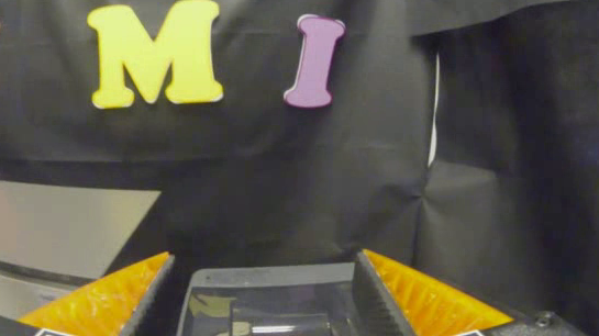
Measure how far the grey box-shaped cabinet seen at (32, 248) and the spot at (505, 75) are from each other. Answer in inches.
37.7 in
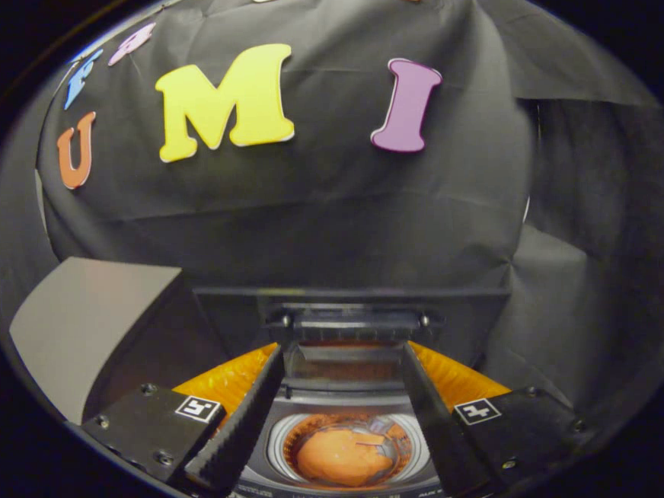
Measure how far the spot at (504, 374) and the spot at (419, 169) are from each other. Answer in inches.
28.5 in
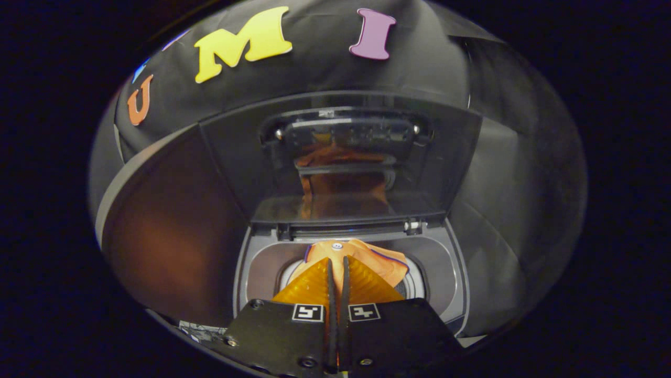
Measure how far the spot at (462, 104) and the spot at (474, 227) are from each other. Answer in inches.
20.0 in
